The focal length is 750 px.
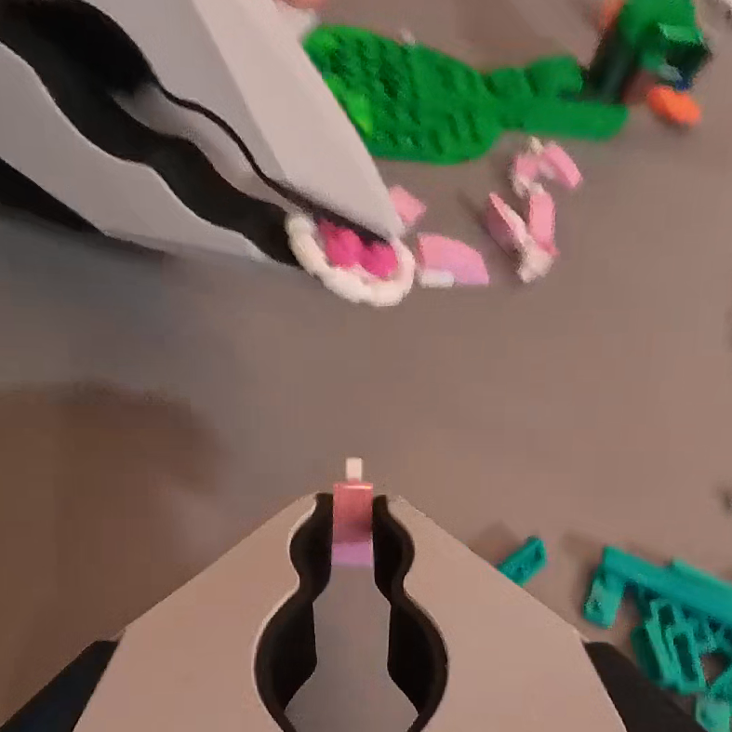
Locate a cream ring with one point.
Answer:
(356, 280)

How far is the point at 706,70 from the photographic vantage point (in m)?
0.385

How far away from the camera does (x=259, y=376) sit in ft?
0.708

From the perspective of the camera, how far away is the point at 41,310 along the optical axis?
0.214 meters

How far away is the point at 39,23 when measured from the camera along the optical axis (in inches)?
7.32
